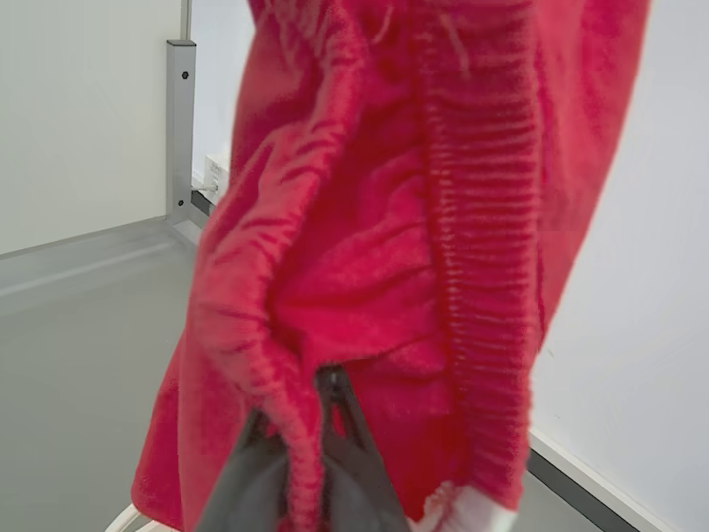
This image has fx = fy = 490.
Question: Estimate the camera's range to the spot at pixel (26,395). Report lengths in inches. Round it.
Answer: 24 in.

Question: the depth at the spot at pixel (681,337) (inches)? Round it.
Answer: 22 in.

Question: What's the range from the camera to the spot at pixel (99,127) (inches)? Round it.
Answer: 29 in.

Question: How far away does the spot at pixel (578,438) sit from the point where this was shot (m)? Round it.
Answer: 0.67 m.

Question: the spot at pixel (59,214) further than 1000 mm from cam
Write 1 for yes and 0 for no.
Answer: 0

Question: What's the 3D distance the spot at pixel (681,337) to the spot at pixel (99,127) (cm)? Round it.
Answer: 82 cm.

